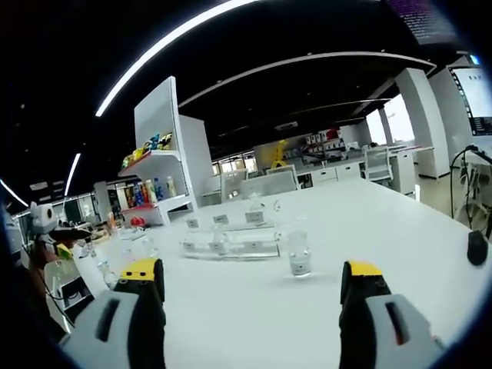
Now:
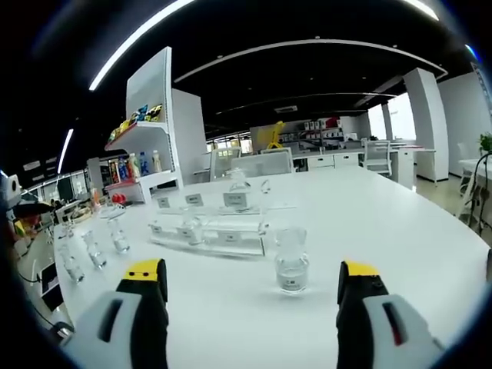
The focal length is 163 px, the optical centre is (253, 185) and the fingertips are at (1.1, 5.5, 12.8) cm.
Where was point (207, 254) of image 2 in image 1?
[234, 260]
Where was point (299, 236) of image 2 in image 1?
[301, 235]
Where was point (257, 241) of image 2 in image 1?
[274, 246]
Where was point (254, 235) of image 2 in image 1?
[272, 242]
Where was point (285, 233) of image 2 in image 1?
[291, 234]
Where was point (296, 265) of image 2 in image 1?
[302, 256]
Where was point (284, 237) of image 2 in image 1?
[290, 237]
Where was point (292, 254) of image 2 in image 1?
[298, 248]
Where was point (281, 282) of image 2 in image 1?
[293, 269]
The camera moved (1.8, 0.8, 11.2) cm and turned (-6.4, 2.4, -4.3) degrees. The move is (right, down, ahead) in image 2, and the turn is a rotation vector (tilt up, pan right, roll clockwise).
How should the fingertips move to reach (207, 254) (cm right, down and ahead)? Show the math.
In image 1: (234, 260)
Lens distortion: too large to triangulate
Estimated depth ≈ 30.8 cm
Right of the camera ≈ -9.6 cm
Down from the camera ≈ 14.3 cm
Offset = (right, down, depth) - fingertips = (-9.6, 14.3, 30.8) - (1.1, 5.5, 12.8) = (-10.7, 8.8, 18.0) cm
Is that point where the fingertips would close? no
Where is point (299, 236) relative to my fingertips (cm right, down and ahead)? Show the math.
In image 1: (301, 235)
Lens distortion: too large to triangulate
Estimated depth ≈ 17.3 cm
Right of the camera ≈ 5.2 cm
Down from the camera ≈ 5.8 cm
Offset = (right, down, depth) - fingertips = (5.2, 5.8, 17.3) - (1.1, 5.5, 12.8) = (4.1, 0.3, 4.5) cm
Is that point where the fingertips would close? no
